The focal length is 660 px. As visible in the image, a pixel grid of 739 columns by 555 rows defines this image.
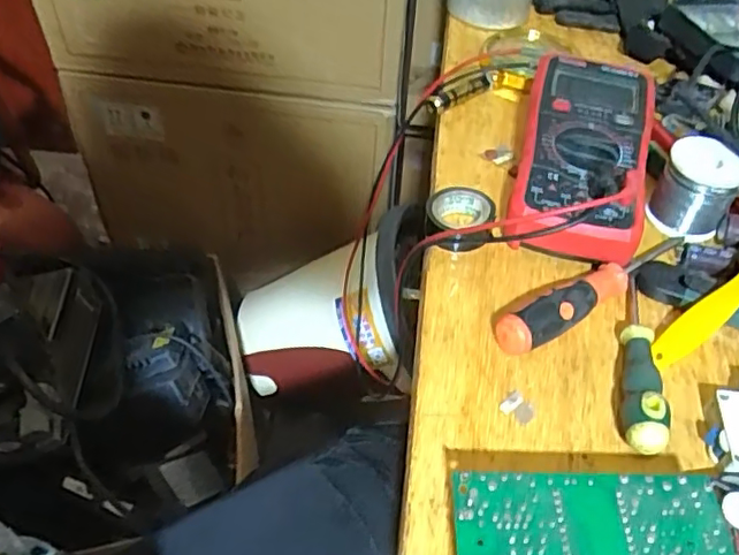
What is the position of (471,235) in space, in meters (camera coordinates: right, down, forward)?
(0.064, -0.025, 0.406)

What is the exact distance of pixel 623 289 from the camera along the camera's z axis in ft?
1.316

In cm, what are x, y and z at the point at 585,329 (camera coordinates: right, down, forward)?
(13.2, 3.2, 38.7)

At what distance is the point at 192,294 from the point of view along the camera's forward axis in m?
0.811

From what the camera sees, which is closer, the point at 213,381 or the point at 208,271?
the point at 213,381

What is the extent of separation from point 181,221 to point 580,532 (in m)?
0.762

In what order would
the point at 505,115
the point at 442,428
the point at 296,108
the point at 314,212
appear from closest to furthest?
1. the point at 442,428
2. the point at 505,115
3. the point at 296,108
4. the point at 314,212

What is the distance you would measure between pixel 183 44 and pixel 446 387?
0.533m

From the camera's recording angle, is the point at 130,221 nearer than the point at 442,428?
No

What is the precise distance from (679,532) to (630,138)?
0.909ft

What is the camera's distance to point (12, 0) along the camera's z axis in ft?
3.644

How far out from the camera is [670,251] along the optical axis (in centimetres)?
42.8

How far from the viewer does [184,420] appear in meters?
0.705

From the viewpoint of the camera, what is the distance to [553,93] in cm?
47.8

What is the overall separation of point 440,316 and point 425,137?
570 mm

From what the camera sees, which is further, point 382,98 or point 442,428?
point 382,98

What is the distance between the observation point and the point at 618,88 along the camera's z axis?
48.7 centimetres

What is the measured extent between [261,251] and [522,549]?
74.1cm

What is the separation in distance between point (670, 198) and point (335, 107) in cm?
43.2

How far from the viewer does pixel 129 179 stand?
878mm

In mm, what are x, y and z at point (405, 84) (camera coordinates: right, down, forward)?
(52, -256, 903)

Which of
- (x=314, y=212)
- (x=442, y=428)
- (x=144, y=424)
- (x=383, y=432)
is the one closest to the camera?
(x=442, y=428)

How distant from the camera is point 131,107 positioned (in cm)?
79.4
